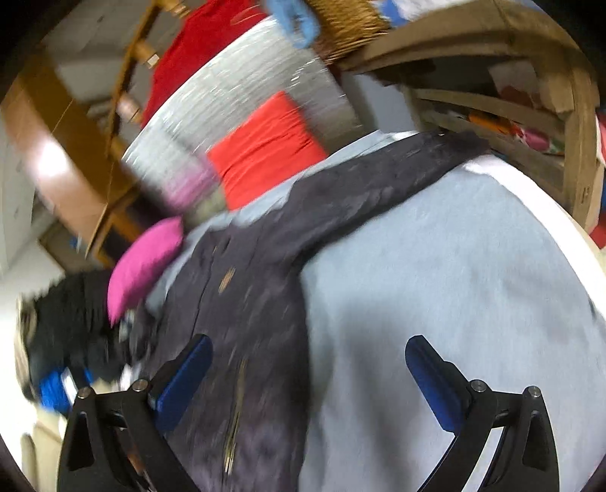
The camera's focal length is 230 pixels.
Q: the depth at the spot at column 266, row 460, in mm?
A: 161mm
Q: the depth at the spot at column 388, row 447, in mm?
A: 137mm
Q: the depth at the spot at column 373, row 222, in mm?
A: 325mm
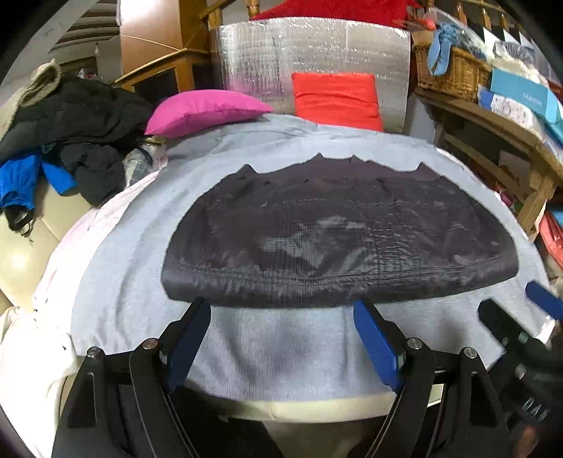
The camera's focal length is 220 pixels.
Q: the depth at the spot at column 230, row 153, in mm?
A: 590mm
Q: the depth at the spot at column 181, row 340, in mm?
A: 71mm
Q: the depth at the spot at column 342, row 284, in mm?
A: 196mm
